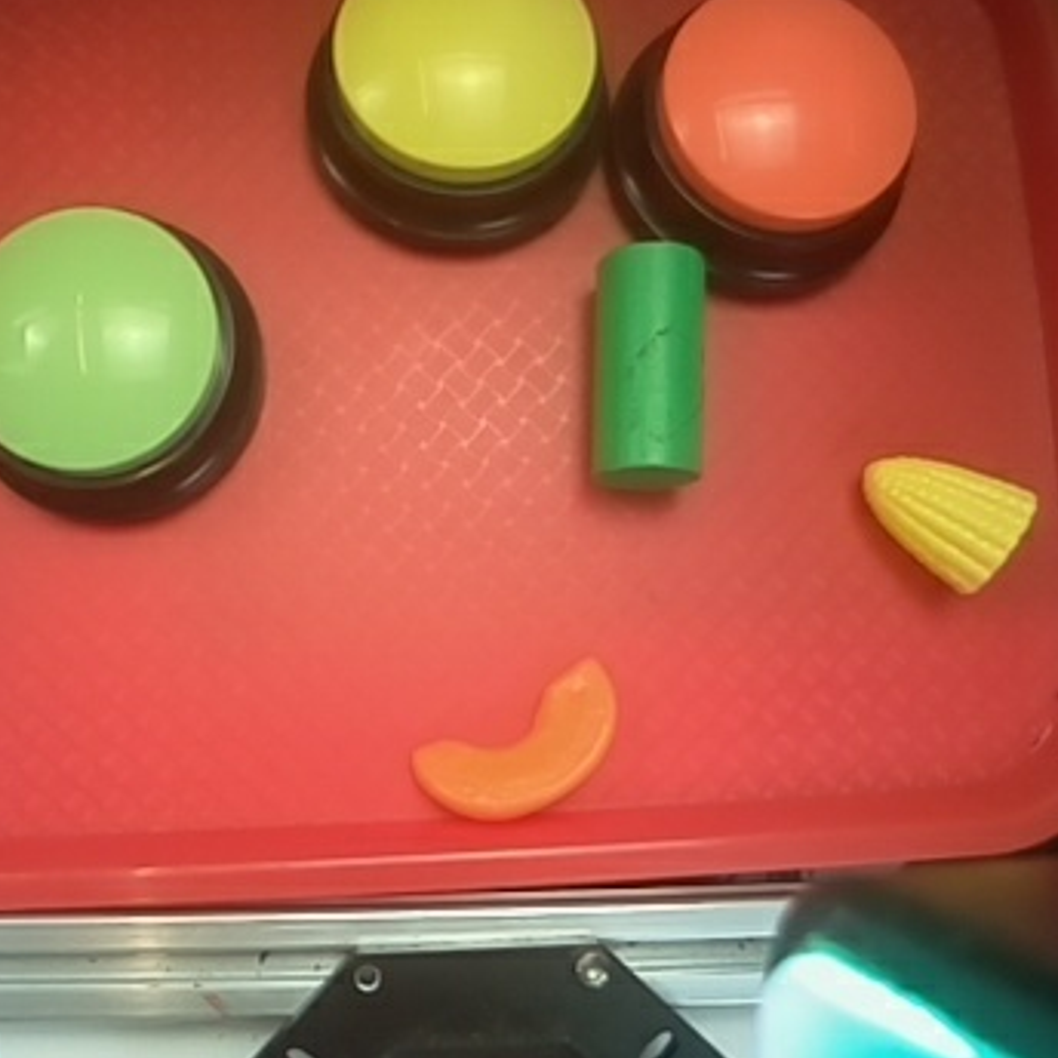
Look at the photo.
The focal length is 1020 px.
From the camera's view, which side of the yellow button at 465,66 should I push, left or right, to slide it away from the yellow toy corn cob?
Right.
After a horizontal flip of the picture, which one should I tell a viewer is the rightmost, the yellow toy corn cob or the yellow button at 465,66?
The yellow button.
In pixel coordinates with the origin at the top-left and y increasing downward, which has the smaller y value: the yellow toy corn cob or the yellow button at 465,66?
The yellow button.
